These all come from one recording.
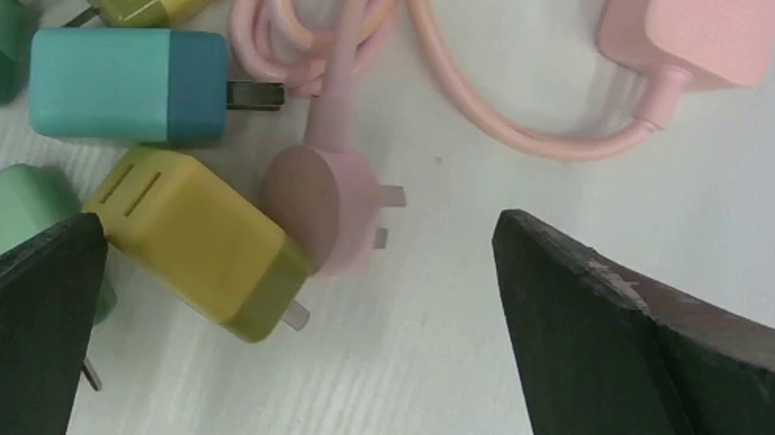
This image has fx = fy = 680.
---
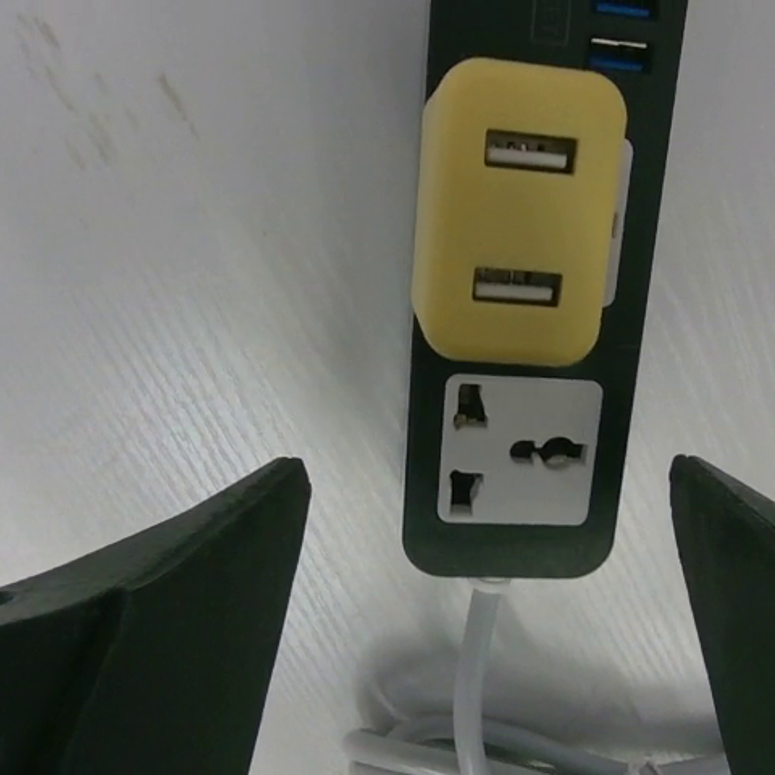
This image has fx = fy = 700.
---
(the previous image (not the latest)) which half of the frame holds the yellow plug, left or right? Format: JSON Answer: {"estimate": "left"}
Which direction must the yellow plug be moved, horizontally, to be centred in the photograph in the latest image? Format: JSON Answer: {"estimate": "left"}
